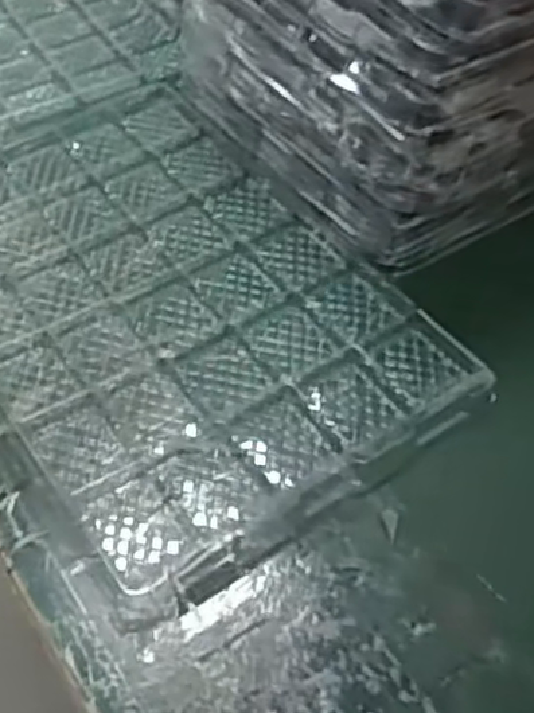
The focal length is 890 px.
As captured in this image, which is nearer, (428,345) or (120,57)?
(428,345)

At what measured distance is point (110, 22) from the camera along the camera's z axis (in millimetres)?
929

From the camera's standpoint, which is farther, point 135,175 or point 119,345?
point 135,175

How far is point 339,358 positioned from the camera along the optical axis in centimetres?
65.2

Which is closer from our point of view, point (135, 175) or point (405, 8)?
point (405, 8)

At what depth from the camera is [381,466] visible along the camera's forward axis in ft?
1.934

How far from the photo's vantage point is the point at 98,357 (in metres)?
0.644

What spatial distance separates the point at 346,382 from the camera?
0.645m

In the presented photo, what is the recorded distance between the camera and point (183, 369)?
0.641 meters

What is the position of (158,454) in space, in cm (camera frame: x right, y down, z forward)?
(-7.5, 6.5, 59.5)

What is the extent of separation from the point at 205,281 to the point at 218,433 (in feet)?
0.469

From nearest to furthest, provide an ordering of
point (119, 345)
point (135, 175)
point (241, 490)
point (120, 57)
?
point (241, 490), point (119, 345), point (135, 175), point (120, 57)

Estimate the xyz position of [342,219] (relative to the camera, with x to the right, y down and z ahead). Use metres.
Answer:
(0.058, -0.110, 0.726)

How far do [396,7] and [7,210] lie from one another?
1.152 ft

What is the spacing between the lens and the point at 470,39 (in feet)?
1.905

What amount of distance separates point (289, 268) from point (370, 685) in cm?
32.6

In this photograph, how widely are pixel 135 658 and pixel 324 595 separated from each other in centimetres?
11.8

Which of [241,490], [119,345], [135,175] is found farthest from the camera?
[135,175]

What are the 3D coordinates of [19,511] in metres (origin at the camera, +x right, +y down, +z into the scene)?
(-0.161, 0.100, 0.562)

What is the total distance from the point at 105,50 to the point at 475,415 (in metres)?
0.619

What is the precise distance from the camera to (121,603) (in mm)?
525

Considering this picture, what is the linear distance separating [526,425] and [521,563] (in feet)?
0.516

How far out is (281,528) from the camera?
0.564 metres
